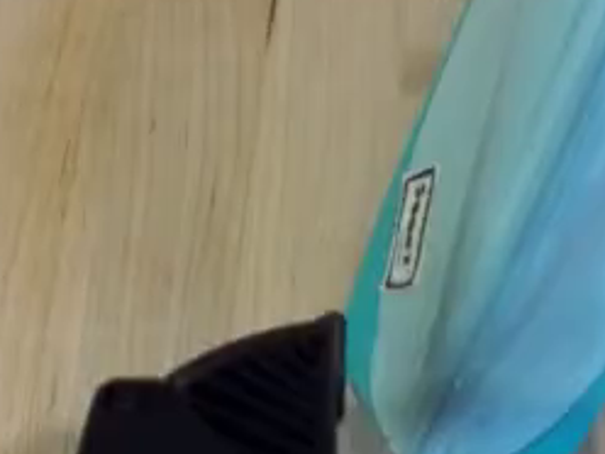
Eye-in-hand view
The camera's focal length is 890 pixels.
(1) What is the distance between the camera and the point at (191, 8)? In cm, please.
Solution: 31.1 cm.
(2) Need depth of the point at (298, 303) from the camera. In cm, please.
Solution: 27.4 cm.
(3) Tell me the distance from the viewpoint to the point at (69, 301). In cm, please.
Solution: 27.8 cm.
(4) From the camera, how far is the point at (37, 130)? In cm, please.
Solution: 29.8 cm.
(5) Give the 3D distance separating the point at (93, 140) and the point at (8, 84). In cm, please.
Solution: 3.6 cm.
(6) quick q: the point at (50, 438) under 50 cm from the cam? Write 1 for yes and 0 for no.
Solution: 1
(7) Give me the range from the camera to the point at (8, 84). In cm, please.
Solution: 30.4 cm.
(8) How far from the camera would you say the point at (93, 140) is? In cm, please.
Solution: 29.6 cm.
